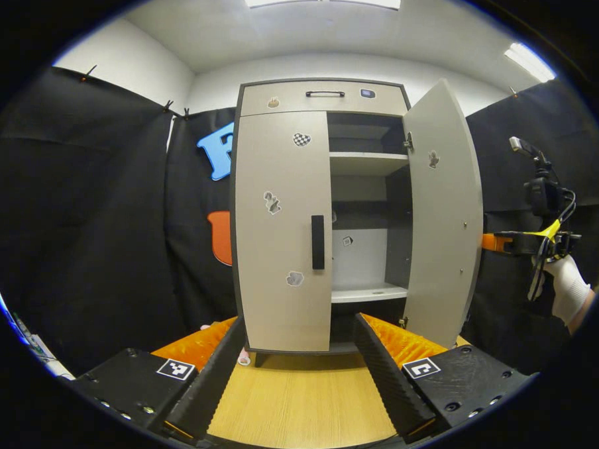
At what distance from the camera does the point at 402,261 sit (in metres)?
0.613

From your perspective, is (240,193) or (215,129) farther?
(215,129)

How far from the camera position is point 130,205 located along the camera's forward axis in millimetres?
732

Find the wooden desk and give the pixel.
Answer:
(306,397)

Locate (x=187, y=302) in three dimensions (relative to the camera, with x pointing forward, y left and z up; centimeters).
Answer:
(102.9, 64.9, -50.8)

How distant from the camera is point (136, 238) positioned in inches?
30.08

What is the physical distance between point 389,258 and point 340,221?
0.822ft

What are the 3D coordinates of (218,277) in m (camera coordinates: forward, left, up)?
(1.048, 0.438, -0.324)

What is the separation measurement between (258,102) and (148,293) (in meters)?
1.025

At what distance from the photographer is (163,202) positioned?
99.8 centimetres

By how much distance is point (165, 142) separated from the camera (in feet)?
2.959

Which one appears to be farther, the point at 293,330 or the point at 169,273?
the point at 169,273

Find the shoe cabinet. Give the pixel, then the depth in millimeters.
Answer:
(323,211), 530 millimeters

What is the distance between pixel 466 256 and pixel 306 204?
1.282 ft

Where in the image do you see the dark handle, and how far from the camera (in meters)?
(317, 242), 0.512 meters

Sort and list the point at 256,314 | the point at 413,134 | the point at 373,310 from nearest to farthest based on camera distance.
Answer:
the point at 413,134 < the point at 256,314 < the point at 373,310

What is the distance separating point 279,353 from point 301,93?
921 mm

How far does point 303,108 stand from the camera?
0.521 metres

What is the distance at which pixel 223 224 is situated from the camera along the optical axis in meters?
1.032

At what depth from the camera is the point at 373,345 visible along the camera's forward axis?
102 mm
